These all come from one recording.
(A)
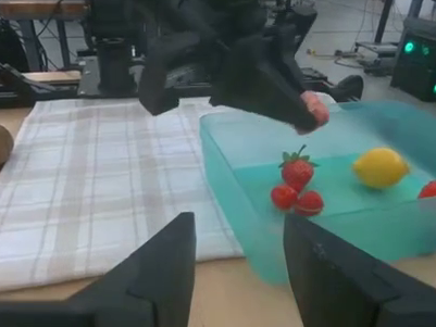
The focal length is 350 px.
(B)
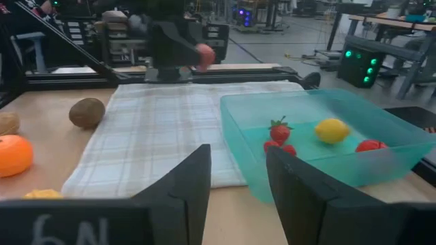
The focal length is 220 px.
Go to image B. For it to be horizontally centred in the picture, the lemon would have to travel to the left.
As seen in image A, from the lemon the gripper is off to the left.
